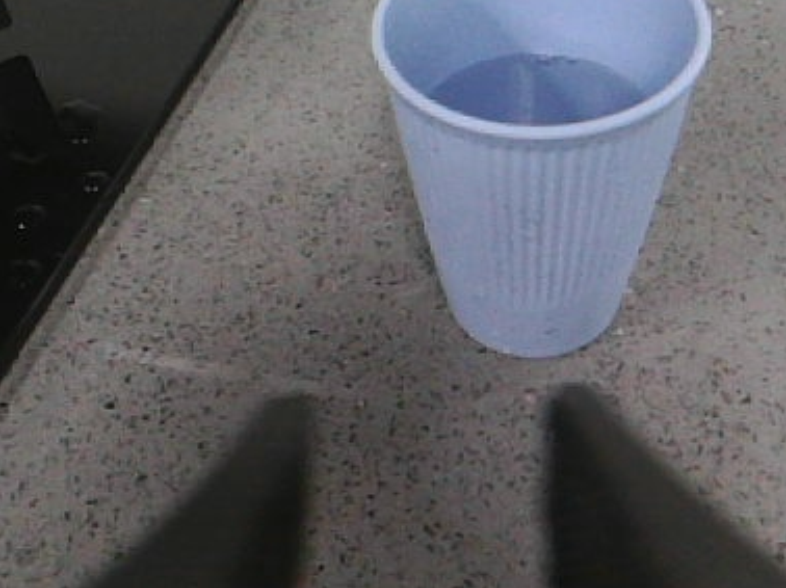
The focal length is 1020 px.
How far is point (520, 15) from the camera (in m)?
0.282
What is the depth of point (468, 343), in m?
0.315
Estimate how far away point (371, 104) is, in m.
0.395
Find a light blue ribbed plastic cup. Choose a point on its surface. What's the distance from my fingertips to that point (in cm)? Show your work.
Where the fingertips would meet: pixel (444, 464), depth ≈ 11.7 cm
Light blue ribbed plastic cup: pixel (541, 138), depth ≈ 21.9 cm
Forward = object depth - fingertip depth = 21.9 - 11.7 = 10.2 cm
Right of the fingertips ≈ 2.2 cm
Down from the fingertips ≈ -4.3 cm
Straight-line distance = √(forward² + right² + down²) = √(10.2² + 2.2² + (-4.3)²) = 11.3 cm
